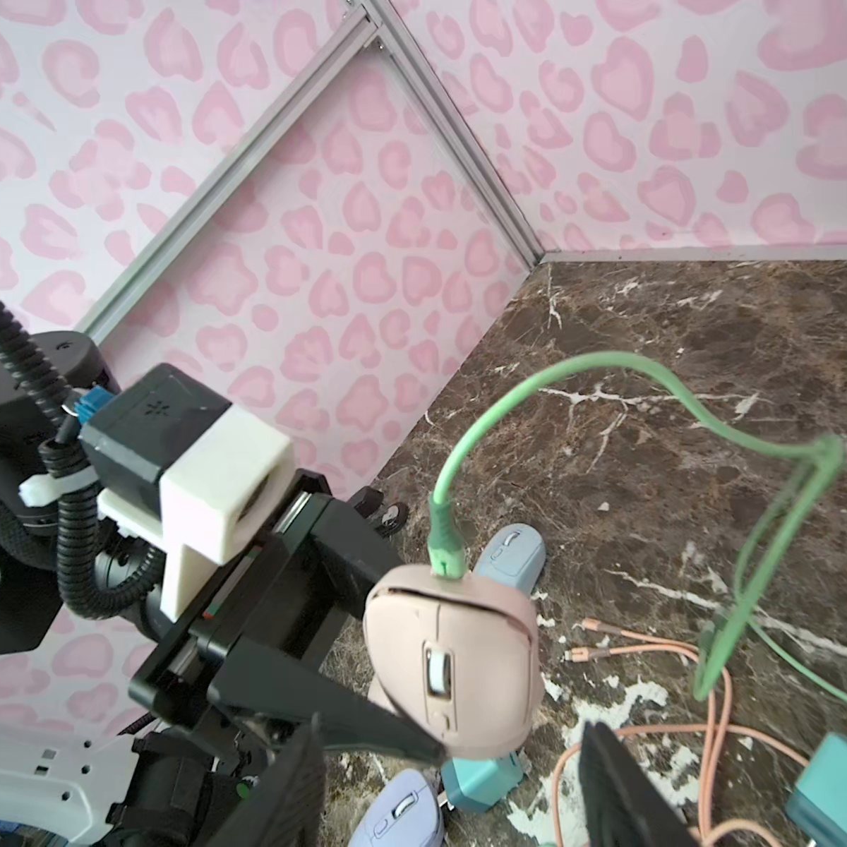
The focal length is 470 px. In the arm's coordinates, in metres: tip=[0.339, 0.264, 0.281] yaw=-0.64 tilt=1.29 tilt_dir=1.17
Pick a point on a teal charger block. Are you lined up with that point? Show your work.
Teal charger block: pixel (478, 783)
Where the gripper would land if it went straight down: (775, 822)
Offset right in the picture ≈ -0.170 m
Offset up in the picture ≈ 0.024 m
Picture right, in the arm's axes = (cos(yaw), sin(yaw)) = (cos(-0.64), sin(-0.64)) = (0.802, -0.597)
Picture up, in the arm's axes = (-sin(yaw), cos(yaw)) = (0.597, 0.802)
Move = offset right × picture right + offset up × picture up = -0.170 × (0.802, -0.597) + 0.024 × (0.597, 0.802) = (-0.122, 0.121) m
Goal = tip + move = (0.339, 0.264) + (-0.122, 0.121) = (0.217, 0.385) m
Distance to move = √((-0.122)² + 0.121²) = 0.172 m
Lined up (within 0.02 m)? 0.172 ≥ 0.02, so no
